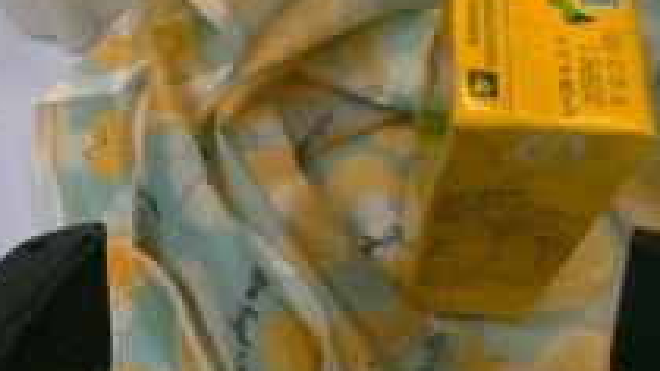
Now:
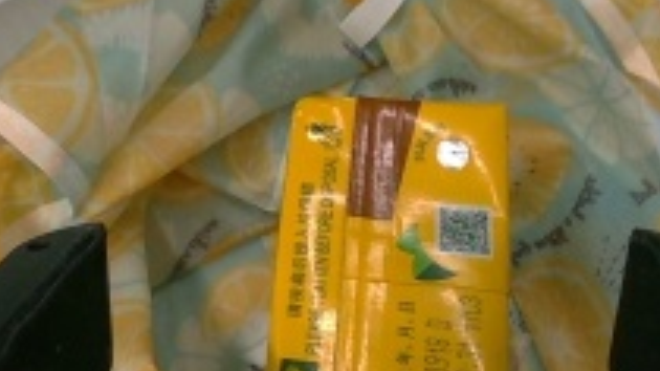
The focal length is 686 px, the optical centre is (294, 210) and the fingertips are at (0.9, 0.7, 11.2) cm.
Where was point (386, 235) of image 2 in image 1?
out of view
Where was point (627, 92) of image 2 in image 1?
out of view
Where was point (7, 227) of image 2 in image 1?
[171, 87]
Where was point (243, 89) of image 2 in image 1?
out of view
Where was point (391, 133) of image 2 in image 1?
out of view
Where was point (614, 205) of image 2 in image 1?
out of view
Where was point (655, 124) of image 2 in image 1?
out of view
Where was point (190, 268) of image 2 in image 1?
[309, 154]
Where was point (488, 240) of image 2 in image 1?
[619, 0]
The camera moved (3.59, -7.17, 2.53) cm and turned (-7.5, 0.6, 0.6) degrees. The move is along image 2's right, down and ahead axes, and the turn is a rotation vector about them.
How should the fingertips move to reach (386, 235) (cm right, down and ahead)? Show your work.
In image 1: out of view, so can't triangulate
Depth ≈ 11.9 cm
Right of the camera = (x - centre x) × depth / focal length = (386 - 294) × 11.9 / 686 = 1.6 cm
Down from the camera = (y - centre y) × depth / focal length = (235 - 210) × 11.9 / 686 = 0.4 cm
From the fingertips = (right, down, depth) - fingertips = (1.6, 0.4, 11.9) - (0.9, 0.7, 11.2) = (0.7, -0.3, 0.7) cm
Would the fingertips close on that exact spot? maybe
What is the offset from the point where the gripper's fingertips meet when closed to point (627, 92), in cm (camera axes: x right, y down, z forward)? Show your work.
In image 1: out of view, so can't triangulate
Depth ≈ 20.7 cm
Right of the camera = (x - centre x) × depth / focal length = (627 - 294) × 20.7 / 686 = 10.0 cm
Down from the camera = (y - centre y) × depth / focal length = (92 - 210) × 20.7 / 686 = -3.6 cm
From the fingertips = (right, down, depth) - fingertips = (10.0, -3.6, 20.7) - (0.9, 0.7, 11.2) = (9.1, -4.3, 9.5) cm
Would the fingertips close on that exact spot? no
